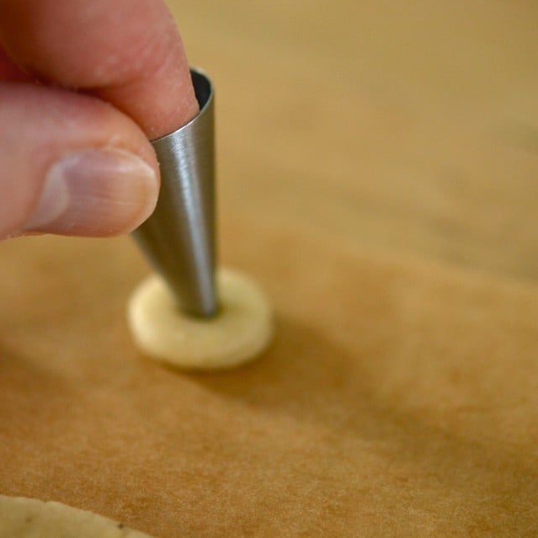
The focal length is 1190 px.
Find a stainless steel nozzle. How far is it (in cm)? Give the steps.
Position in the image: (186, 210)
Edges: (184, 310), (193, 70)
Size in the image = sqrt((193 - 184)^2 + (310 - 70)^2) = 240 px
True size ≈ 2.9 cm
Depth = focal length * true size / size in the image = 1190 * 2.9 / 240 = 14.4 cm
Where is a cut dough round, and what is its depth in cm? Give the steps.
Position in the image: (202, 333)
Edges: (130, 325), (271, 325)
Size in the image = 271 - 130 = 141 px
True size ≈ 1.8 cm
Depth = focal length * true size / size in the image = 1190 * 1.8 / 141 = 15.2 cm
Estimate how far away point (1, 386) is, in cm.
14.7
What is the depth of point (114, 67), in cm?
11.7
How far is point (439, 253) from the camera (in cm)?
17.2
